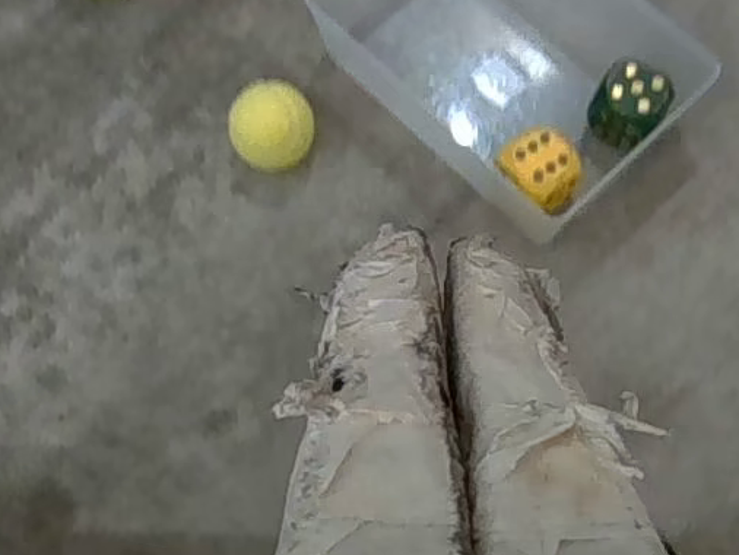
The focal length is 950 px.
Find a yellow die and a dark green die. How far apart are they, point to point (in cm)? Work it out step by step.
Yellow die: pixel (538, 157), depth ≈ 68.2 cm
Dark green die: pixel (628, 105), depth ≈ 69.0 cm
Gap across the image ≈ 7.9 cm
Depth gap = 69.0 - 68.2 = 0.8 cm
Straight-line distance = √(gap across the image² + depth gap²) = √(7.9² + 0.8²) = 7.9 cm
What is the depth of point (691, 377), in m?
0.686
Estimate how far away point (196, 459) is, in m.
0.685
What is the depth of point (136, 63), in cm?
78.0
